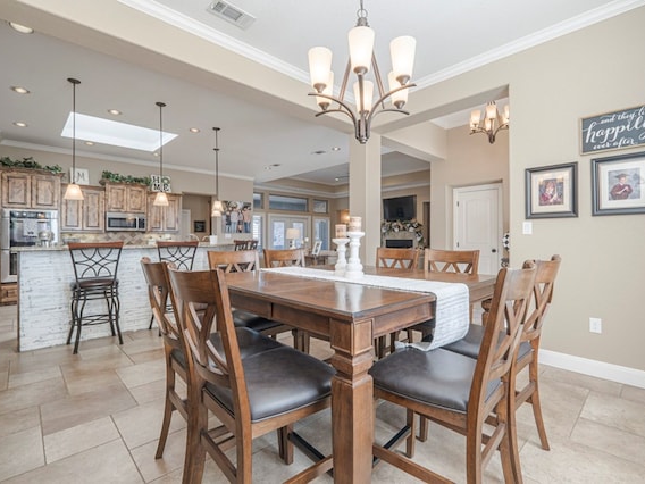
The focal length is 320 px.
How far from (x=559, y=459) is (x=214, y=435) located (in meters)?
1.62

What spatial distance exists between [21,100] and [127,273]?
2.54m

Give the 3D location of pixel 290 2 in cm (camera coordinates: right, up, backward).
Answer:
(-24, 179, -241)

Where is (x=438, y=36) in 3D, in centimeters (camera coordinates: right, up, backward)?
(103, 181, -278)

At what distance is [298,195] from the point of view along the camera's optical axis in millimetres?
11271

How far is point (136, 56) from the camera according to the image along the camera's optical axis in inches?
99.4

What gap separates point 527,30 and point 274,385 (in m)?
3.41

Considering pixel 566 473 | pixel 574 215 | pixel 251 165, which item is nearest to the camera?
pixel 566 473

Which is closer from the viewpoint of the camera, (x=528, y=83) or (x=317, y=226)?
(x=528, y=83)

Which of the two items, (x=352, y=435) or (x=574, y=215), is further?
(x=574, y=215)

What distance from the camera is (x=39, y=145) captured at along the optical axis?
585 centimetres

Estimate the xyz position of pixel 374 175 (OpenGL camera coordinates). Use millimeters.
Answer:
(692, 880, -4210)

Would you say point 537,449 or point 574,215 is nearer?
point 537,449

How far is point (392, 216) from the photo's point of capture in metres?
9.69

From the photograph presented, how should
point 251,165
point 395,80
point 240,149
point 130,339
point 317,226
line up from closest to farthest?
point 395,80 → point 130,339 → point 240,149 → point 251,165 → point 317,226

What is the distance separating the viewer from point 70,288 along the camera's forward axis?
3349 millimetres

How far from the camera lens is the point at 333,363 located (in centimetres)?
104

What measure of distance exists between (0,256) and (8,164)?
1.47 m

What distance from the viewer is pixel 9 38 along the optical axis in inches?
111

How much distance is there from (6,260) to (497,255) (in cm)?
795

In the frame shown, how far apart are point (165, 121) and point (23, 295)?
2816mm

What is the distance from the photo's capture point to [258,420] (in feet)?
3.35

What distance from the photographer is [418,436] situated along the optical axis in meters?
1.69
